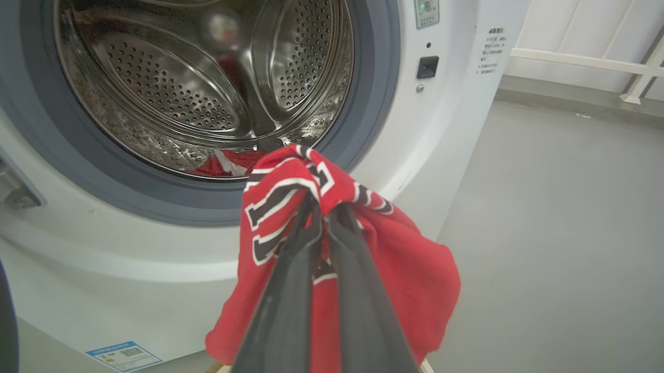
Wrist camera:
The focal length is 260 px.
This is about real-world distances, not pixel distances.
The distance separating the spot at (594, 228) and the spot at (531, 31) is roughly 126 centimeters.
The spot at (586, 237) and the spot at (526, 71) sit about 129 centimeters from each other.
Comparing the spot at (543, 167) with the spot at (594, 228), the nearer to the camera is the spot at (594, 228).
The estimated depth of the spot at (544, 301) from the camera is 54 centimeters.
